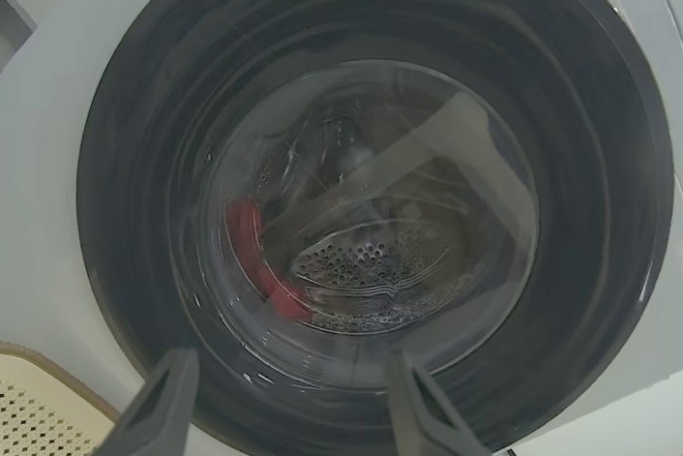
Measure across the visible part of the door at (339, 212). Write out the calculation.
Physical size ≈ 41.9 cm
Edge pixels: (76, 212), (671, 212)
Size in the image = 671 - 76 = 595 px
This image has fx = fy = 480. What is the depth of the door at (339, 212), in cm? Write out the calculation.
Depth = focal length × physical size / size in the image = 480 × 41.9 / 595 = 33.8 cm
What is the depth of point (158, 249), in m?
0.38
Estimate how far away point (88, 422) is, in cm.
45.0
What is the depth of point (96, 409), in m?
0.45
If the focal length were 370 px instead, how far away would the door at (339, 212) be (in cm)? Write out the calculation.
Depth = focal length × physical size / size in the image = 370 × 41.9 / 595 = 26.1 cm
